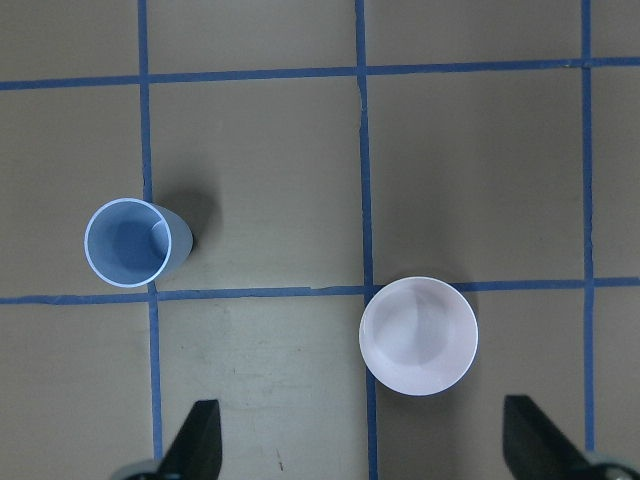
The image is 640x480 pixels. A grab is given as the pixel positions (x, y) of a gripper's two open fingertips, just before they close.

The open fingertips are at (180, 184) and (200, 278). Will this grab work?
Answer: No

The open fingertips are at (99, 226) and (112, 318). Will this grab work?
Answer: No

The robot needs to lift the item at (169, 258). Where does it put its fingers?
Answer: [[136, 194], [142, 289]]

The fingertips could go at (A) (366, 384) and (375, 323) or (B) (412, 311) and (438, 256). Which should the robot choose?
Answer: B

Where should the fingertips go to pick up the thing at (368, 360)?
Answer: [[434, 326], [486, 332]]

